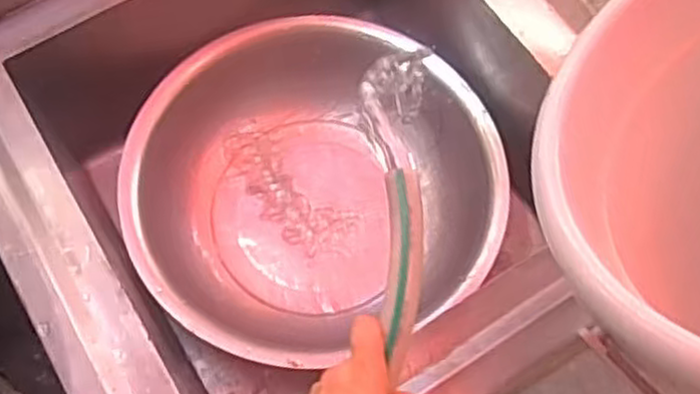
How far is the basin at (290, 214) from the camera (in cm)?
84.7
